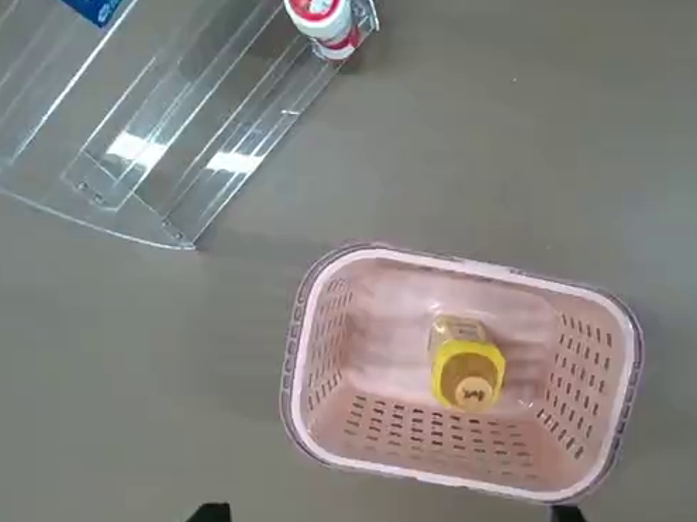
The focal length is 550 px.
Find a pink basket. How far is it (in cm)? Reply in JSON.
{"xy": [437, 436], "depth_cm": 53.4}
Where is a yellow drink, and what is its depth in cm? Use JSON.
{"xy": [463, 365], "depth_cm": 44.8}
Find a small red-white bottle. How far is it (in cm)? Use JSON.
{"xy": [323, 14], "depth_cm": 46.6}
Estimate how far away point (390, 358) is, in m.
0.64
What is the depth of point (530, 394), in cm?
64.6
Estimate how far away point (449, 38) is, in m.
0.58
